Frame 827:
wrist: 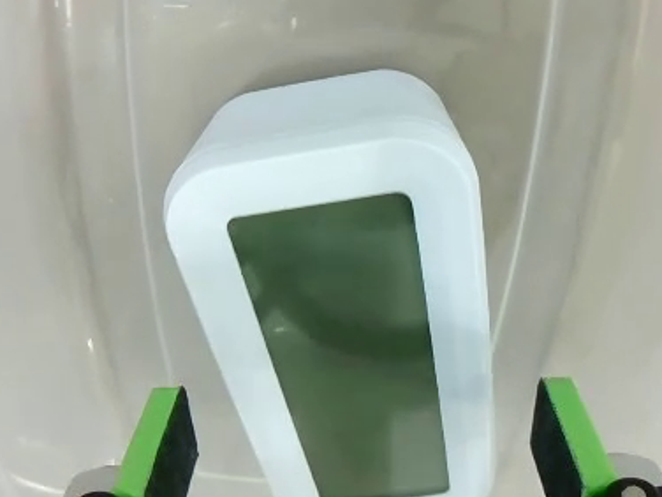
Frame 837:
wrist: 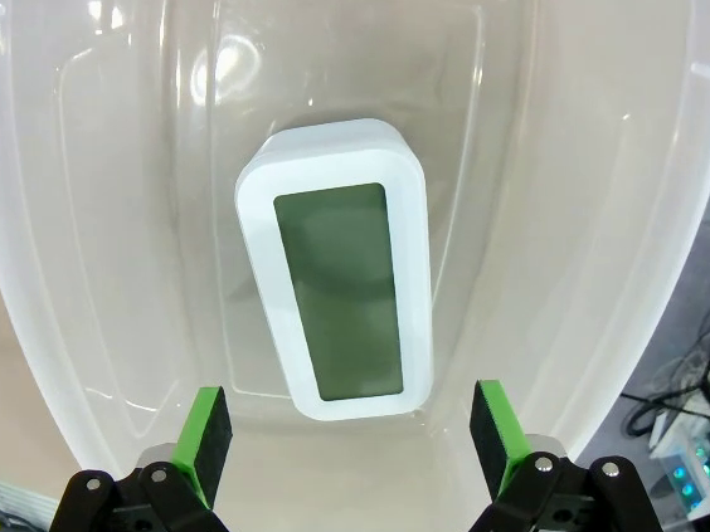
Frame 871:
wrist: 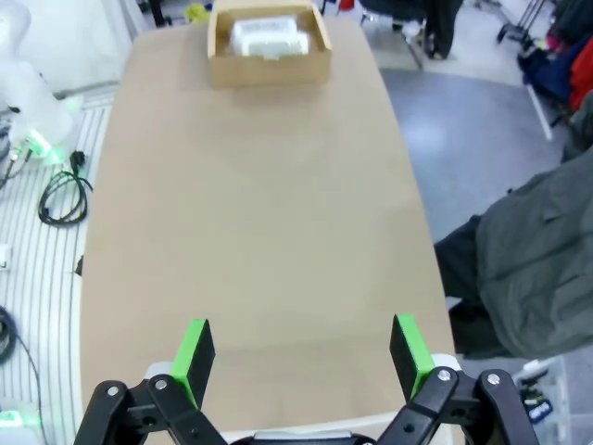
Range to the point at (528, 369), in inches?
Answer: It's about 49.9 inches away.
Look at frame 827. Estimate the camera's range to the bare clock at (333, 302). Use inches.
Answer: It's roughly 5.8 inches from the lens.
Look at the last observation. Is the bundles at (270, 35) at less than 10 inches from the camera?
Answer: no
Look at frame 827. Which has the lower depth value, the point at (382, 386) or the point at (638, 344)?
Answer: Closer: the point at (382, 386)
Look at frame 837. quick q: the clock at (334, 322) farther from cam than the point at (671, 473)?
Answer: no
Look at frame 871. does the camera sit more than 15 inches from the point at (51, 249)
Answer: yes
